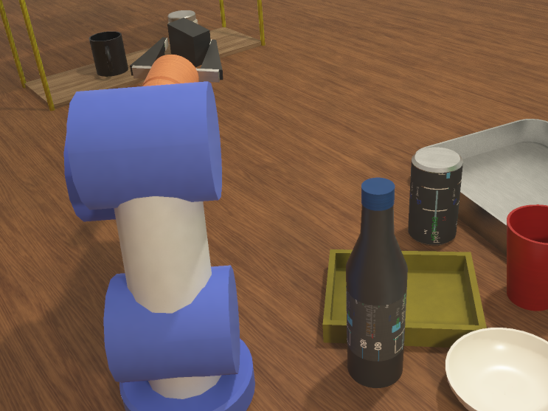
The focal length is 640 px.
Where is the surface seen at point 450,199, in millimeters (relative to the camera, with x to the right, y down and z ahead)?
(230, -8, 832)

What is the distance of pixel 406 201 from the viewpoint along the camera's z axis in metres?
0.974

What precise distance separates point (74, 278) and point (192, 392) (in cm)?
31.6

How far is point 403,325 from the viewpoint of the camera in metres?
0.646

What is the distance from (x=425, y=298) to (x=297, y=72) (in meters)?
0.809

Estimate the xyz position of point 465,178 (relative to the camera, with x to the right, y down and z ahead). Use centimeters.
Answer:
(30.3, -4.2, 101.0)

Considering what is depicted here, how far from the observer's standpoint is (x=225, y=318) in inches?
23.00

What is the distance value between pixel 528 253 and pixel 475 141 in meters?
0.388

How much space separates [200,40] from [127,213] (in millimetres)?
393

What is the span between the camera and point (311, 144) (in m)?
1.153

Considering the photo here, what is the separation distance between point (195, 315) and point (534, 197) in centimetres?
60.0

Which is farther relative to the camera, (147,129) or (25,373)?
(25,373)

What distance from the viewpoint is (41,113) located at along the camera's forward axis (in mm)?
1367

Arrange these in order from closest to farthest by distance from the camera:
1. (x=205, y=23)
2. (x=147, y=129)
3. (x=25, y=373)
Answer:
(x=147, y=129), (x=25, y=373), (x=205, y=23)

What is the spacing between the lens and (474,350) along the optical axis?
0.686 m

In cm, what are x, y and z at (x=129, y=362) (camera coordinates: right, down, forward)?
(-13.4, 14.5, 59.1)

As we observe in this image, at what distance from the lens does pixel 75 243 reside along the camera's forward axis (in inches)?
37.14

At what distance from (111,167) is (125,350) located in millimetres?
174

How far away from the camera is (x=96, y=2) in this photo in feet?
7.006

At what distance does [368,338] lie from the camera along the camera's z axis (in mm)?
637

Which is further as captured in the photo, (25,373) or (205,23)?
(205,23)

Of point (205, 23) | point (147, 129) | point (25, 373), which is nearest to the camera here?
point (147, 129)

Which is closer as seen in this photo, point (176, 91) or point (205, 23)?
point (176, 91)
